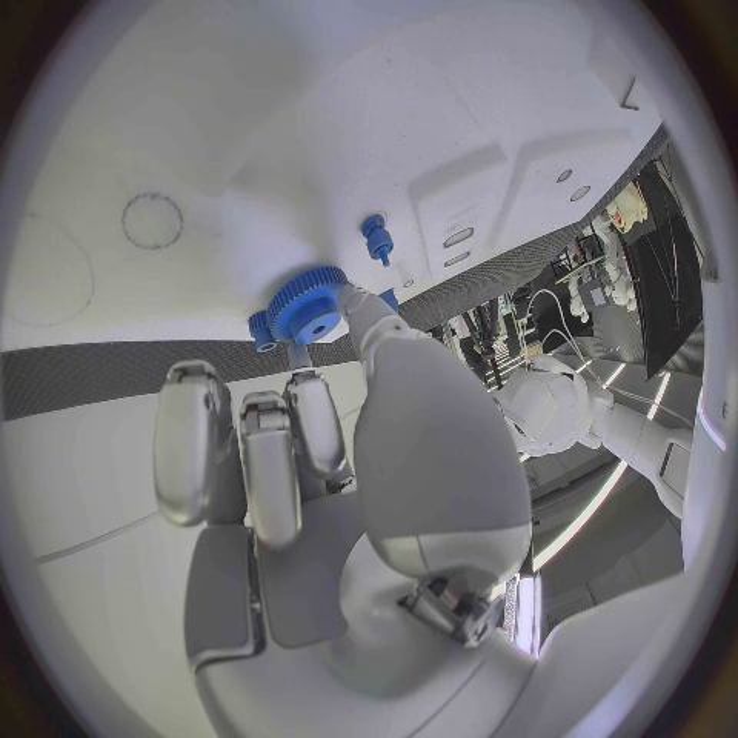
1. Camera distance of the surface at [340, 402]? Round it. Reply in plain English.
Roughly 115cm.
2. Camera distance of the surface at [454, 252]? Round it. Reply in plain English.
Roughly 15cm.
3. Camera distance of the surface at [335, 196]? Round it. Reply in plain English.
Roughly 8cm.
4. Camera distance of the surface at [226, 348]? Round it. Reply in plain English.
Roughly 18cm.
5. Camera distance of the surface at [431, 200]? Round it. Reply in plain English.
Roughly 9cm.
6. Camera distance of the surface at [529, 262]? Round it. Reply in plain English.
Roughly 28cm.
